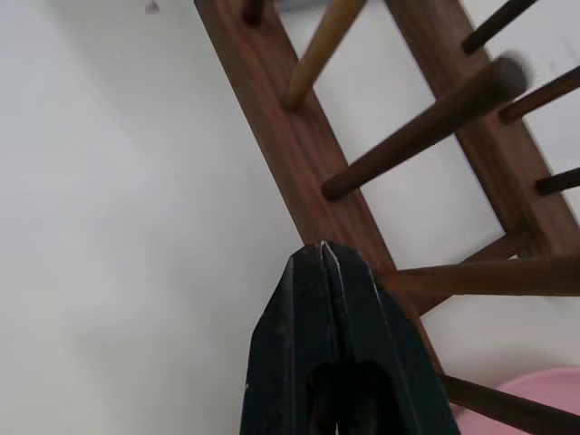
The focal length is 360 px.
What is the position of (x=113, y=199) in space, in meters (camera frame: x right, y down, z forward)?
(-0.069, -0.007, 0.143)

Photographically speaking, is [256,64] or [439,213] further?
[439,213]

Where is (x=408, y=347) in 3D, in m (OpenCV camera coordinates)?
(0.022, 0.023, 0.063)

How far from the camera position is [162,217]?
0.481 feet

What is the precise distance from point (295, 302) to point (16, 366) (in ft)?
0.386

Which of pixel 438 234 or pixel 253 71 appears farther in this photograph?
pixel 438 234

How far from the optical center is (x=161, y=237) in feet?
0.476

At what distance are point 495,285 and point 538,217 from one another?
0.108 m

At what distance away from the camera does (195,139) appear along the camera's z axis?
15.5 cm

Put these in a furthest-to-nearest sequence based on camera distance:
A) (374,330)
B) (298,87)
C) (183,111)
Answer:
(183,111)
(298,87)
(374,330)

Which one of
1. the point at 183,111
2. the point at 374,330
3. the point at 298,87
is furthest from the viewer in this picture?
the point at 183,111

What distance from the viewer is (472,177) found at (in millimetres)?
187

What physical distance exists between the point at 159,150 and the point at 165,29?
57 mm

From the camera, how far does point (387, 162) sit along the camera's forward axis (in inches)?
3.82

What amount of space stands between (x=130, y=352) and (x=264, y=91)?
11.0 cm

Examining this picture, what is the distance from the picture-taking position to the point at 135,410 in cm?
13.2

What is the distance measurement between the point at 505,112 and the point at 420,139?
0.118 meters

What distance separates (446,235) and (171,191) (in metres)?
0.133

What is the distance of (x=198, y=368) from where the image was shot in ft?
0.459

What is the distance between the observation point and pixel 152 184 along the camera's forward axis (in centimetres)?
14.8

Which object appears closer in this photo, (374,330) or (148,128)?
(374,330)

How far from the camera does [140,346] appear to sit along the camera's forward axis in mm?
136

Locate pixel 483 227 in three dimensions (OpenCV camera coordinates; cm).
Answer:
(10.3, 0.5, 18.7)
